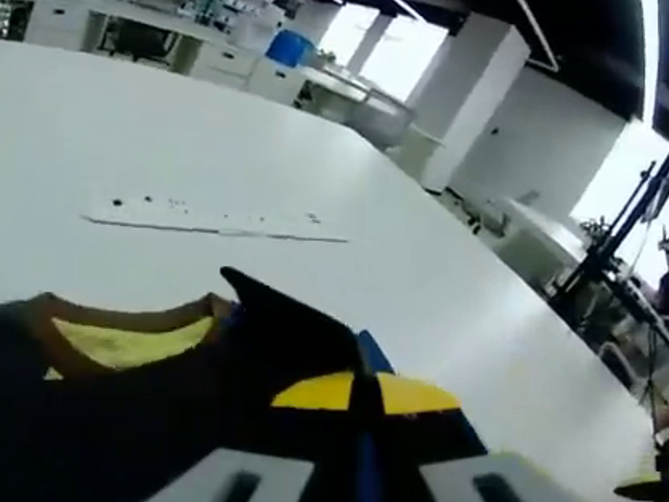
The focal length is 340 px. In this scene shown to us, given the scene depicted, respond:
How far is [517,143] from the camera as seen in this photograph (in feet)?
14.092

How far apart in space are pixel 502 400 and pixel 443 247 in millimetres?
320

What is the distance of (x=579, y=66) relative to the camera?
3.290 m

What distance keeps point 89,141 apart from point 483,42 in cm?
460.6

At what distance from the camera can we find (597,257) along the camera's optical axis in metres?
0.680

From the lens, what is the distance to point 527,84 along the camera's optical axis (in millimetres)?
4134

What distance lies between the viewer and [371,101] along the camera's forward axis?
2557 mm

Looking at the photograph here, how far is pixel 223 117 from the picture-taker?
57.3 centimetres

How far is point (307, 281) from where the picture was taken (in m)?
0.311

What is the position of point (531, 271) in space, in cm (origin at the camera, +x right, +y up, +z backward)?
(139.4, -16.5, -210.9)

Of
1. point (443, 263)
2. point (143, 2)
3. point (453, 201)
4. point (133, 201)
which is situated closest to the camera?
point (133, 201)

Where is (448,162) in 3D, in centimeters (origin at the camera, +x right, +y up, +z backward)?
(152.0, 117.9, -424.4)

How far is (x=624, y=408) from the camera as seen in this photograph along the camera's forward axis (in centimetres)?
38.1

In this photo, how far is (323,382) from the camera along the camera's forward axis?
0.104 metres

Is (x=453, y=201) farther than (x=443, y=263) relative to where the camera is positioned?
Yes

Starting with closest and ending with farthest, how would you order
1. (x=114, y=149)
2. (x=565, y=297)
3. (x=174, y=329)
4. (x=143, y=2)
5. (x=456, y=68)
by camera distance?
(x=174, y=329), (x=114, y=149), (x=565, y=297), (x=143, y=2), (x=456, y=68)

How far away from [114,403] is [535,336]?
1.736 feet

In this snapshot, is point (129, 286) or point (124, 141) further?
point (124, 141)

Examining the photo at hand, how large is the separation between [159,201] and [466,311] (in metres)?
0.377

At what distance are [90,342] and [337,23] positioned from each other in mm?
7664

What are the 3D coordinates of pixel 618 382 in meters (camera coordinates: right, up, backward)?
(0.554, -0.276, -0.456)

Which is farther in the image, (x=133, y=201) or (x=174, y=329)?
(x=133, y=201)

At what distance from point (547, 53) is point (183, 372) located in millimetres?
5174
